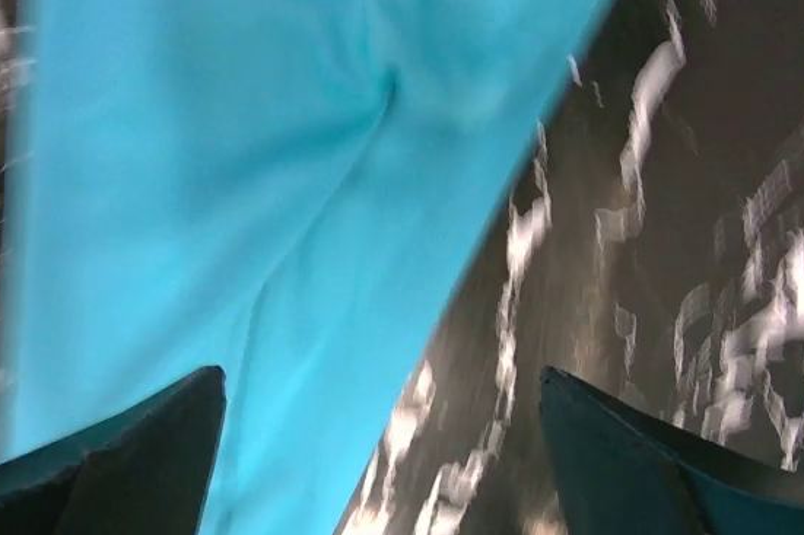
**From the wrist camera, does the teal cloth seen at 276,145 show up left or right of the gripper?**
Left!

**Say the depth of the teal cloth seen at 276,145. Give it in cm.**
The teal cloth seen at 276,145 sits about 23.2 cm away.

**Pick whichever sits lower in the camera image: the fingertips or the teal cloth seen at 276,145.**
In the camera image, the fingertips appear lower than the teal cloth seen at 276,145.

